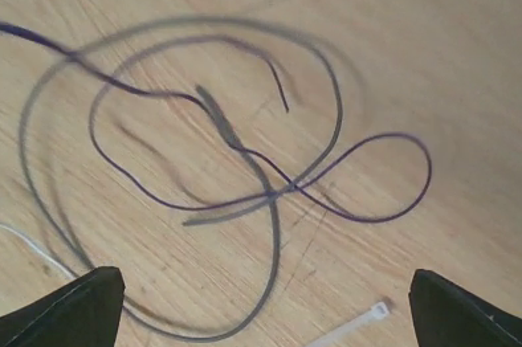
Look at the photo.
The off-center distance of the pale strip seen at (379,311) from the gripper centerline is 5.7 cm right.
Counting only the direction the gripper points, the pale strip seen at (379,311) is ahead of the jaw tips by 5.6 cm.
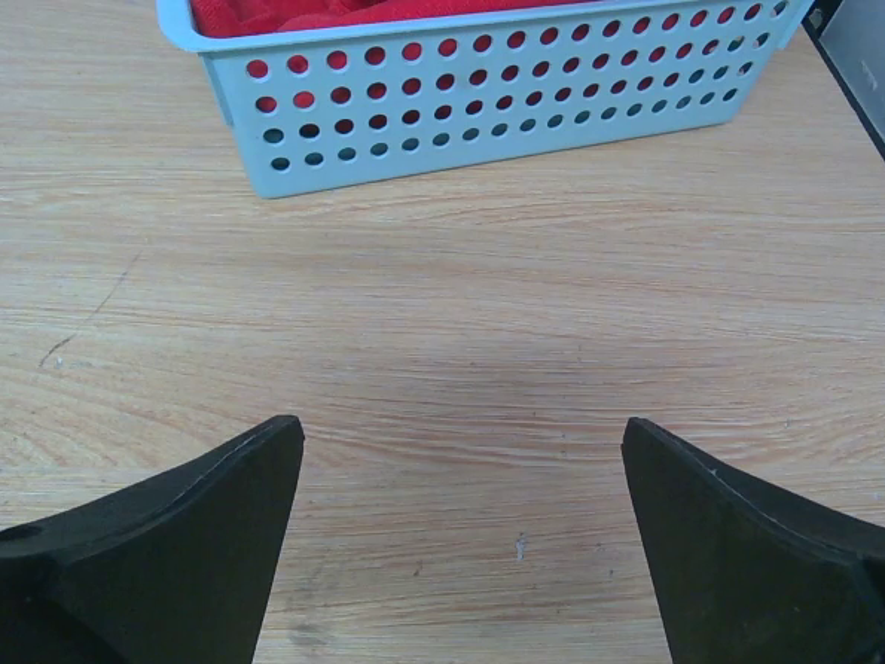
The off-center distance of the red cloth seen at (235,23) from the gripper centerline is 9.3 cm left.
Counting only the direction the gripper points, the red cloth is ahead of the jaw tips by 17.2 cm.
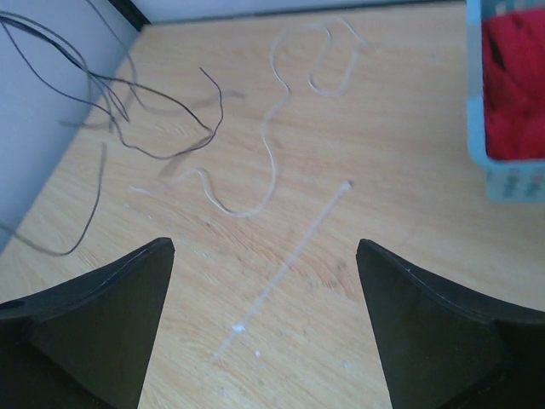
The off-center distance of the red cloth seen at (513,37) from the gripper centerline is 21.1 cm right.
Counting only the direction the gripper points, the red cloth is ahead of the jaw tips by 21.2 cm.
